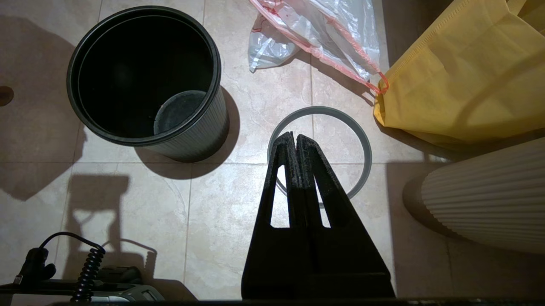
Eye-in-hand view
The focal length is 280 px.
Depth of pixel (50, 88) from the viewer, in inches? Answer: 28.1 in
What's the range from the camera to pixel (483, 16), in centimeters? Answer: 38.8 cm
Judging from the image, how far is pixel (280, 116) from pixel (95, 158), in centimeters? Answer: 47.8 cm
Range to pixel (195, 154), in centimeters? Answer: 60.7 cm
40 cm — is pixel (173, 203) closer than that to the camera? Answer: no
